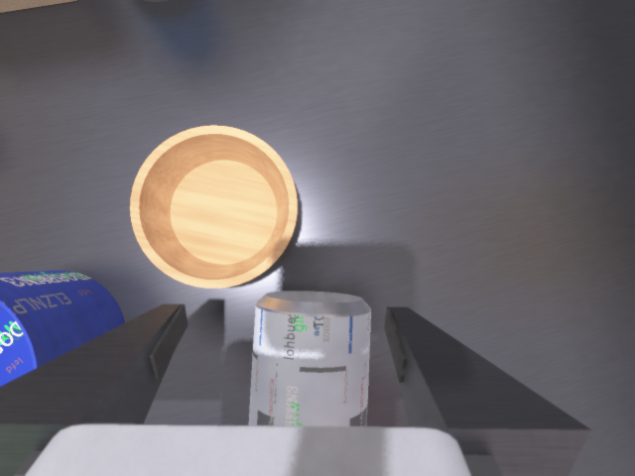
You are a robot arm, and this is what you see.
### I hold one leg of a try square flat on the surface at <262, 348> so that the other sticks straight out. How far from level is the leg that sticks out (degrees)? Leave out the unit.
35

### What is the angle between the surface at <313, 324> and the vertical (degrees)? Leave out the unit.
87

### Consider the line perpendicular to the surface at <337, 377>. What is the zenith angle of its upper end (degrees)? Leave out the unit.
20

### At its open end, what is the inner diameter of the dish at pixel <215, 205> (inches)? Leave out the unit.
3

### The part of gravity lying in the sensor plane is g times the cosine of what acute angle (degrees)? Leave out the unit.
85

